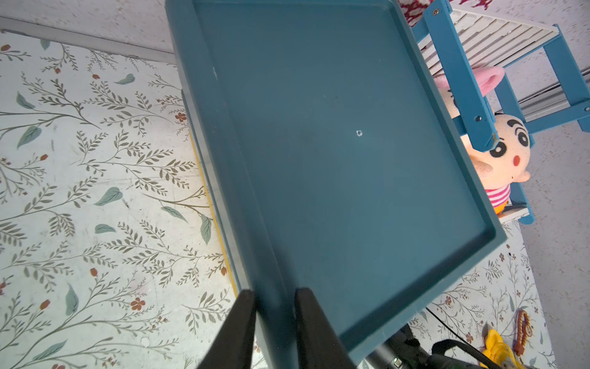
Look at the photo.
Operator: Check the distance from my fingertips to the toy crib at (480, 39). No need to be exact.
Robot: ~17 inches
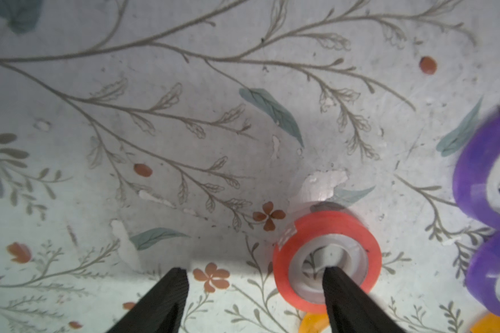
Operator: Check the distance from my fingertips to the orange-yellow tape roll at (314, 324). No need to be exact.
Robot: ~2 inches
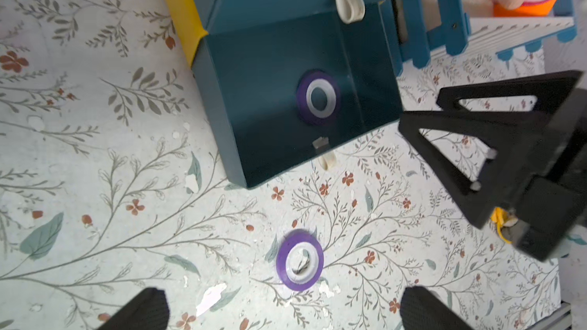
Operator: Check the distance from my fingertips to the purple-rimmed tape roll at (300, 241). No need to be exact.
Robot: ~7 inches
